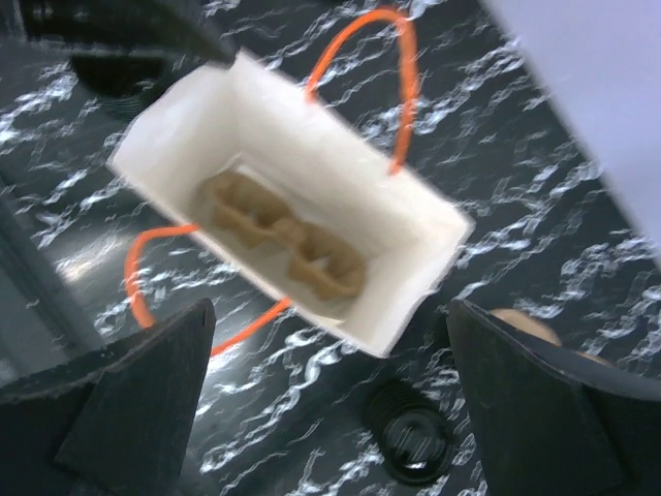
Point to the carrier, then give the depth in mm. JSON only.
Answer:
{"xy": [284, 242], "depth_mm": 459}

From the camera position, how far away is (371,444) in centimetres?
52.5

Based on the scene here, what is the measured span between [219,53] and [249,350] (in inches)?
15.74

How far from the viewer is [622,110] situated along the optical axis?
0.54m

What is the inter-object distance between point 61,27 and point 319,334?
0.43 metres

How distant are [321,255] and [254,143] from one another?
174 millimetres

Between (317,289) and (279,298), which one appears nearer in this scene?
(279,298)

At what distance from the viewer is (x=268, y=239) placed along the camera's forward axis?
49.2cm

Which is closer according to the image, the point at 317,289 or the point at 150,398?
the point at 150,398

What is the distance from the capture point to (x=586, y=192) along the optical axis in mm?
614

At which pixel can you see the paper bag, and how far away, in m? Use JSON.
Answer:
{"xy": [408, 264], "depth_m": 0.347}

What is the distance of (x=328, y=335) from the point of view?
20.78 inches

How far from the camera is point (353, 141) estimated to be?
0.29 m

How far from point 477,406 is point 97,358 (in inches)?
3.98

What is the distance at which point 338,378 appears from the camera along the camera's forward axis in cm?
52.5

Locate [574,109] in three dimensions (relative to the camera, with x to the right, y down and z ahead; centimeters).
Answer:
(35.7, -21.3, 59.5)

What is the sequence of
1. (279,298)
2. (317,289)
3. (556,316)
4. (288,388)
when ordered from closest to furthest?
(279,298) → (317,289) → (288,388) → (556,316)

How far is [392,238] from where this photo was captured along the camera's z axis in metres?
0.41

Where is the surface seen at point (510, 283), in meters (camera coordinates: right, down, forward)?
(0.253, 0.045, 0.580)
